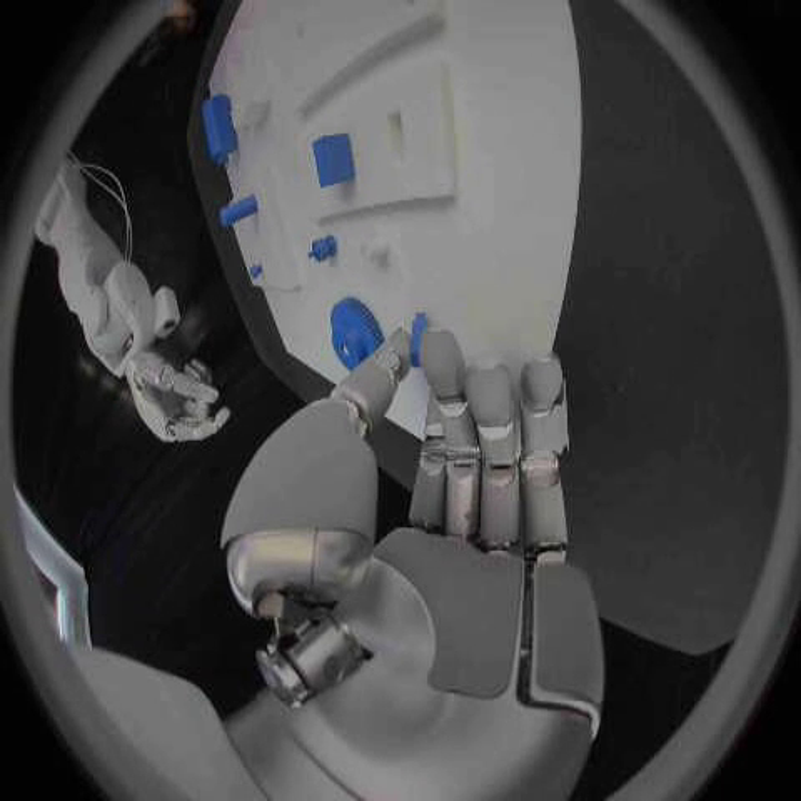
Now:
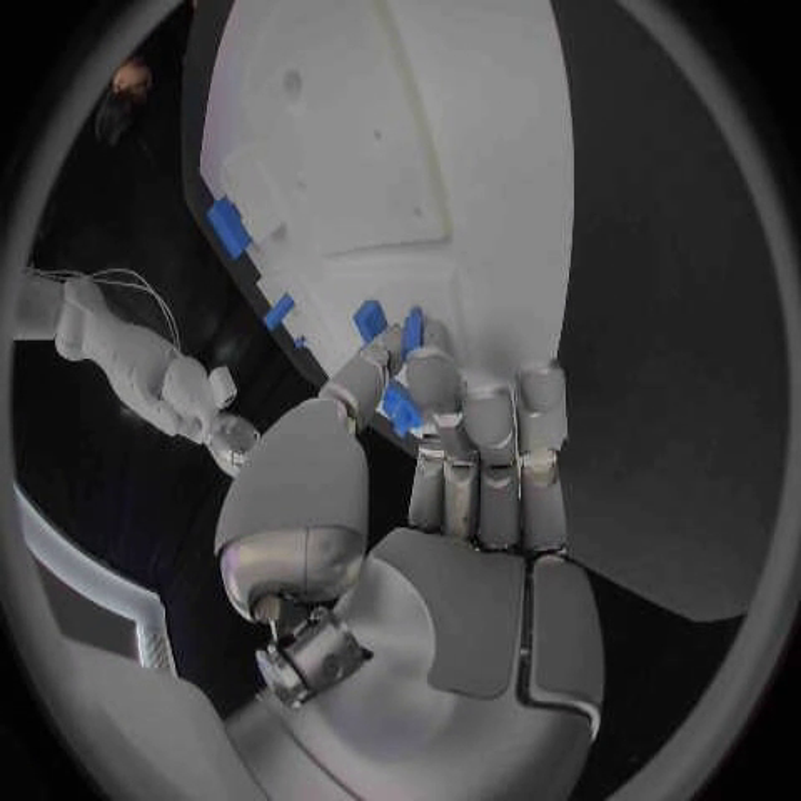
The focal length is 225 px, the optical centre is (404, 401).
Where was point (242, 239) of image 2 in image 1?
[227, 138]
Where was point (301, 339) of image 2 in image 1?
[257, 268]
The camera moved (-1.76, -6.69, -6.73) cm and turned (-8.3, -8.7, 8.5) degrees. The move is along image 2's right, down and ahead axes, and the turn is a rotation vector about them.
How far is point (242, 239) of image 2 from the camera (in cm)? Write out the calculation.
In image 1: (227, 138)
Lens distortion: too large to triangulate
Depth by eye ≈ 19.7 cm
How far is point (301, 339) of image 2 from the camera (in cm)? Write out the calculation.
In image 1: (257, 268)
Lens distortion: too large to triangulate
Depth by eye ≈ 29.8 cm
